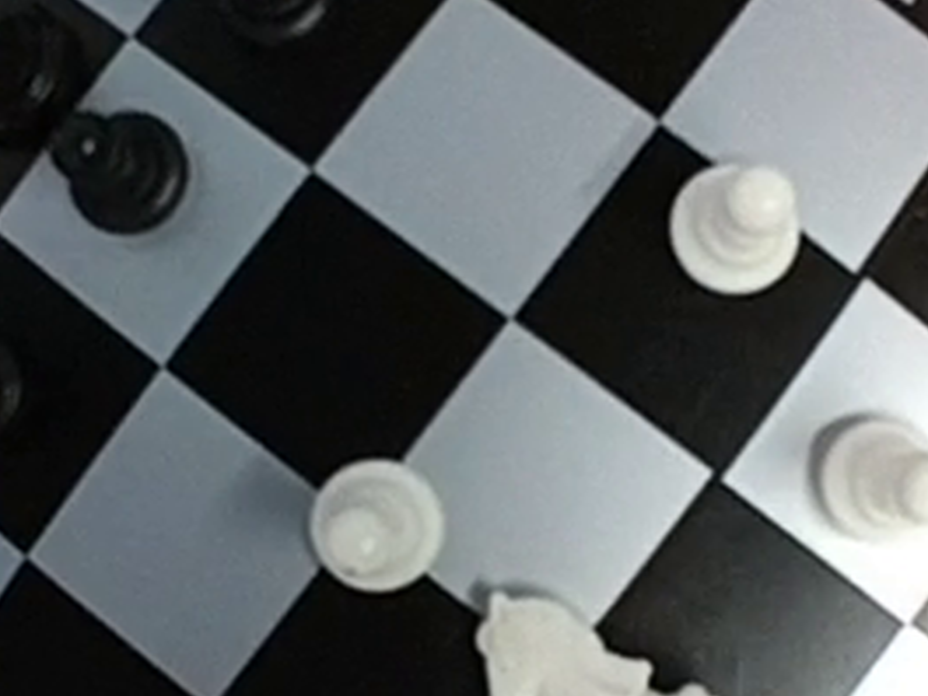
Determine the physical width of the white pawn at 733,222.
0.016 m

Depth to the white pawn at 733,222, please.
0.137 m

